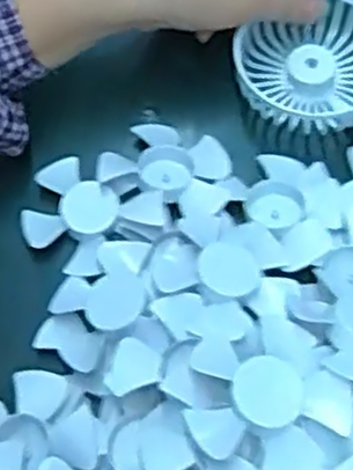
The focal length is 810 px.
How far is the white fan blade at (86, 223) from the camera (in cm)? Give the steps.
Opposite edges: (20, 217), (169, 217)
Real size ≈ 8.0 cm
Apparent size = 169 - 20 = 149 px
Depth = focal length × real size / apparent size = 810 × 8.0 / 149 = 43.5 cm
